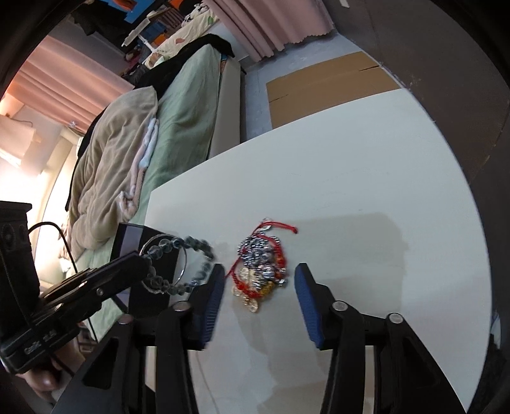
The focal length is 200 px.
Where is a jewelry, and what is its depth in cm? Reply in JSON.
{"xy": [263, 272], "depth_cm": 16.5}
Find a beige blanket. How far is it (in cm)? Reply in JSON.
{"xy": [101, 174], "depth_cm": 47.0}
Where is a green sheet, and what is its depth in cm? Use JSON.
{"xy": [186, 111], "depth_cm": 52.6}
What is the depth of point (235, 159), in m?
0.24
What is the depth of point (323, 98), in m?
0.77
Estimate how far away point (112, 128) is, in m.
0.48
